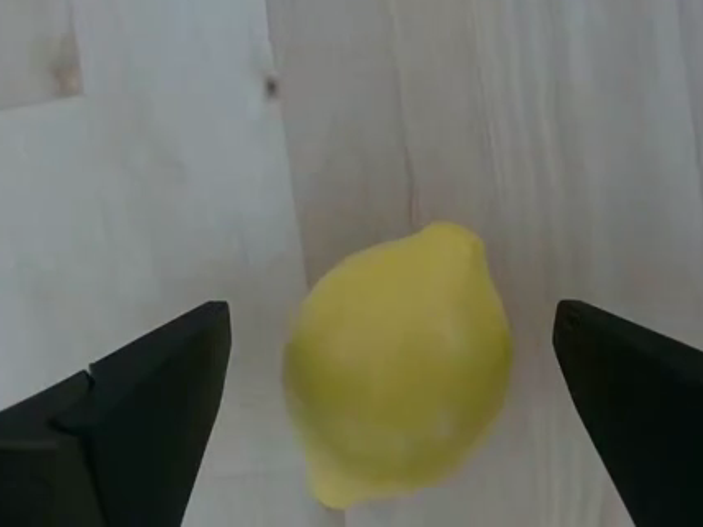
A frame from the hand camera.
What distance lies between the lemon at pixel 398,358 and the tips of the gripper in cm? Format: JSON
Answer:
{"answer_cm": 2.1}
